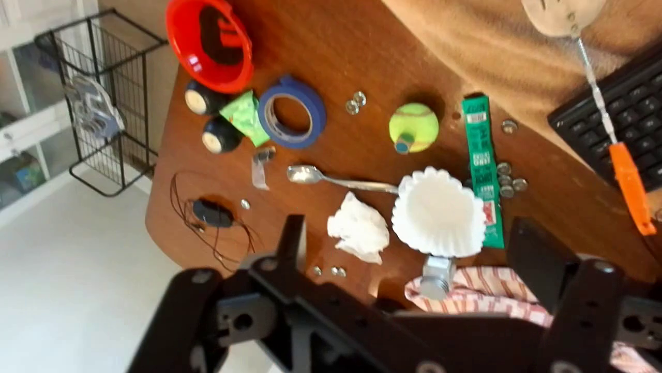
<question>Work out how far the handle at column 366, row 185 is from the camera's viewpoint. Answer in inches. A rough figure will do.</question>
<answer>25</answer>
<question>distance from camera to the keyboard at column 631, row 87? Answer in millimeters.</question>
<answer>360</answer>
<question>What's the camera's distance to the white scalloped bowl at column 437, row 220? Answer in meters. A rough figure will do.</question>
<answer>0.62</answer>
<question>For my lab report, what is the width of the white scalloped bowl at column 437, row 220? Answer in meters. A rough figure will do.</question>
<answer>0.13</answer>
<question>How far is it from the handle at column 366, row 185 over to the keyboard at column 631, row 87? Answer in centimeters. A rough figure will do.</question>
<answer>37</answer>
